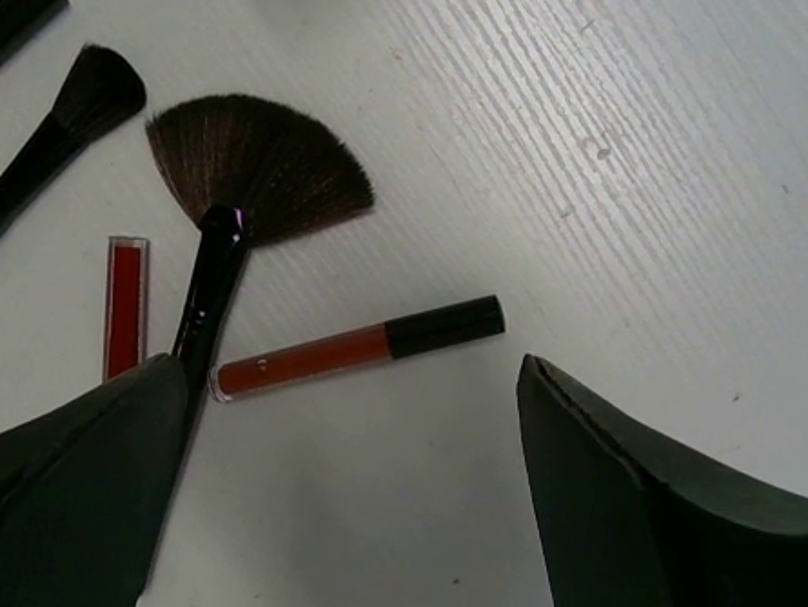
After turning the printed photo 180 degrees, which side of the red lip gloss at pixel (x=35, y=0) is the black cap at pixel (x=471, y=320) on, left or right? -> left
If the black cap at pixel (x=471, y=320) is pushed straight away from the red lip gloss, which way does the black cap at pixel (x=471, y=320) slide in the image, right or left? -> right
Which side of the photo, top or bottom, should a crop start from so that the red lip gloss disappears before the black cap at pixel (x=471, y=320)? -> top
